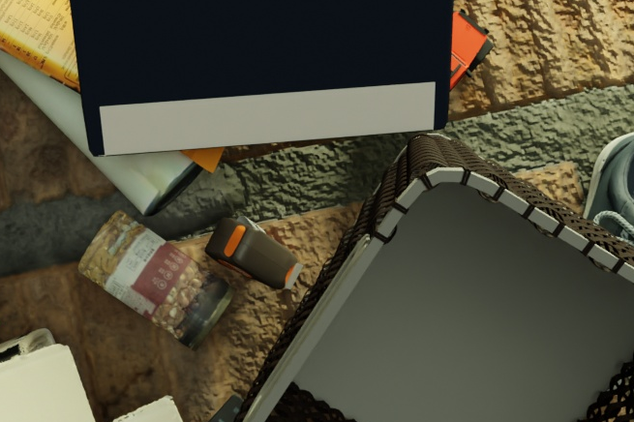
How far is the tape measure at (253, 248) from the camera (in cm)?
65.7
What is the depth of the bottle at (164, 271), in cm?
65.1
